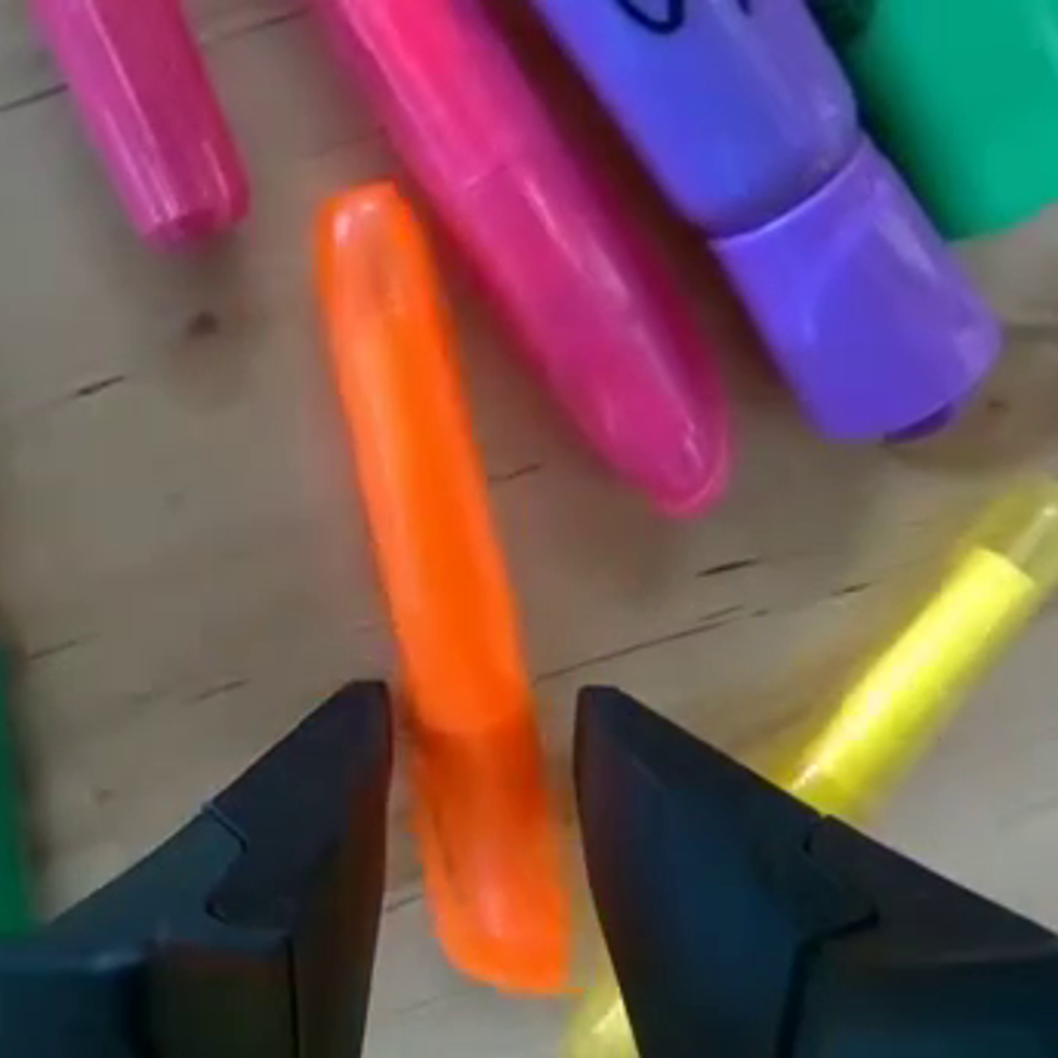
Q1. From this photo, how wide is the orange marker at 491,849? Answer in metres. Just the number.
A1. 0.011

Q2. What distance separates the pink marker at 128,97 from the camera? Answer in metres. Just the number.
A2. 0.076

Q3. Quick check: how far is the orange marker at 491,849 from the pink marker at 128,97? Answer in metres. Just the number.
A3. 0.075

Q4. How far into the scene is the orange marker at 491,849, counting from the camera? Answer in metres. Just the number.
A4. 0.101

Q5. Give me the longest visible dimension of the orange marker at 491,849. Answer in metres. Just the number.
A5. 0.082

